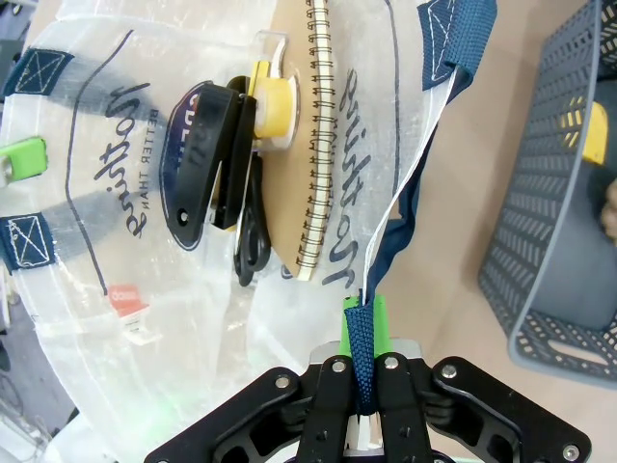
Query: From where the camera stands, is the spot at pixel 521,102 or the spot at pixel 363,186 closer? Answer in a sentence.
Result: Between the spot at pixel 363,186 and the spot at pixel 521,102, the nearer to the camera turns out to be the spot at pixel 363,186.
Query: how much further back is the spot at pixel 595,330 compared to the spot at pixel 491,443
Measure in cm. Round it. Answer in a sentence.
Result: The spot at pixel 595,330 is more remote from the camera than the spot at pixel 491,443 by 22 cm.
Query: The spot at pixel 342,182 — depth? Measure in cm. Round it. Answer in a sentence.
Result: Seen from the camera, the spot at pixel 342,182 lies at a depth of 16 cm.
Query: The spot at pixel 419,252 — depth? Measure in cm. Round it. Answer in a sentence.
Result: In this image, the depth of the spot at pixel 419,252 is roughly 32 cm.
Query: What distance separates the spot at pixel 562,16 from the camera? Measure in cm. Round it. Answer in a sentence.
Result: The estimated depth of the spot at pixel 562,16 from the camera is 25 cm.
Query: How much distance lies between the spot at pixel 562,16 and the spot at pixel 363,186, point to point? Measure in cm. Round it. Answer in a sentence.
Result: The spot at pixel 363,186 lies at a distance from the spot at pixel 562,16 of about 37 cm.
